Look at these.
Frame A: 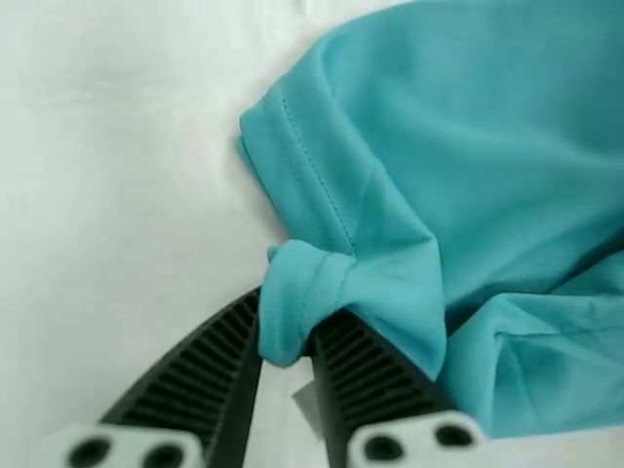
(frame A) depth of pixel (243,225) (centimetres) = 17.0
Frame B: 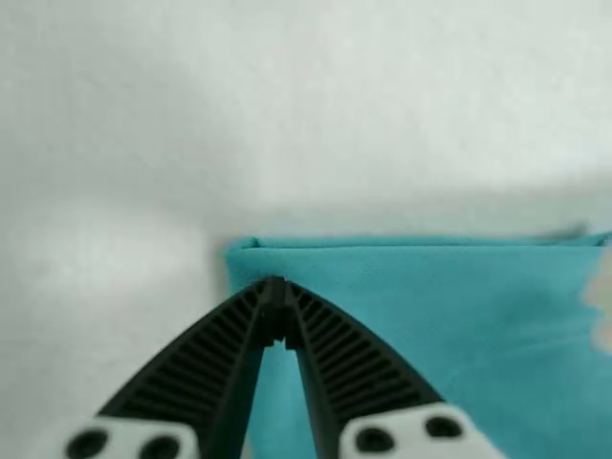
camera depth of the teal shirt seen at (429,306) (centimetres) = 15.7
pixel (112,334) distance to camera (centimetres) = 16.0
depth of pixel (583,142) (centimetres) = 14.6
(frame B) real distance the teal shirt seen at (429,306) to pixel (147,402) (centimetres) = 10.5
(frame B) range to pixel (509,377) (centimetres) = 16.8
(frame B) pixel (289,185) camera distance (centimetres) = 14.7
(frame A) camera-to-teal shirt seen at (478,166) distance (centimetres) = 14.9
